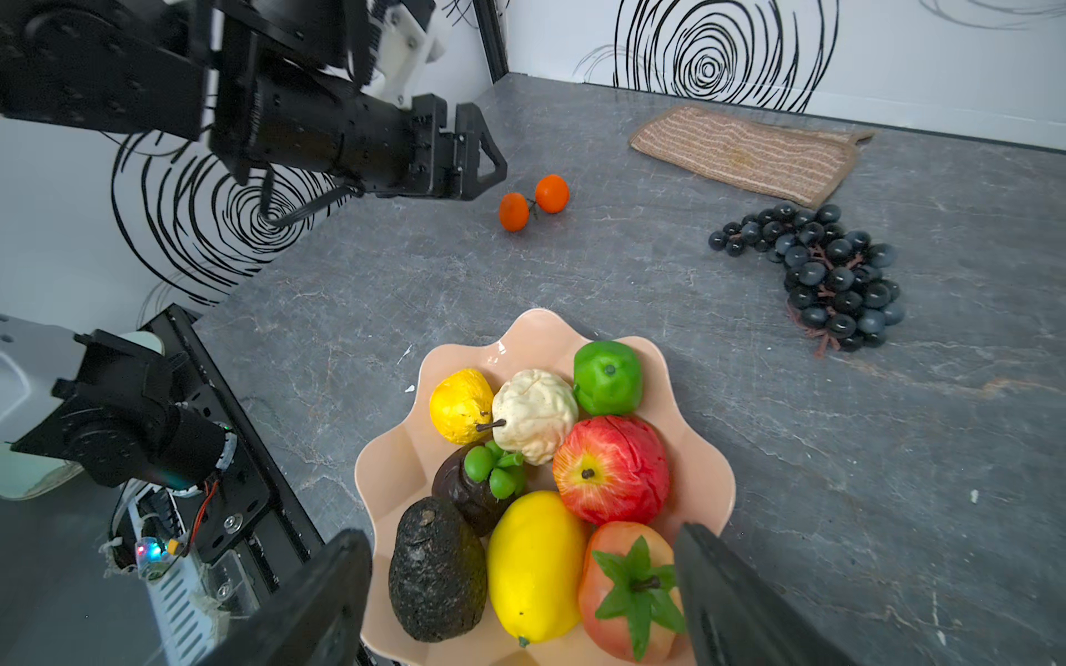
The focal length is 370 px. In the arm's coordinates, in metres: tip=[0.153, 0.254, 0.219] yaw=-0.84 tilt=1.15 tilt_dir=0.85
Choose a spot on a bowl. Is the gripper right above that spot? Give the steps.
Bowl: at (397, 461)
Going straight down, the gripper lands at: (577, 592)
Offset right in the picture ≈ -0.136 m
Offset up in the picture ≈ 0.087 m
Picture right, in the arm's axes = (cos(yaw), sin(yaw)) = (cos(-0.84), sin(-0.84)) = (0.667, -0.745)
Picture up, in the arm's axes = (-sin(yaw), cos(yaw)) = (0.745, 0.667)
Move = offset right × picture right + offset up × picture up = -0.136 × (0.667, -0.745) + 0.087 × (0.745, 0.667) = (-0.026, 0.159) m
New position = tip + move = (0.153, 0.254) + (-0.026, 0.159) = (0.127, 0.413) m
Length of the move = √((-0.026)² + 0.159²) = 0.161 m
Lined up (within 0.02 m)? 0.161 ≥ 0.02, so no
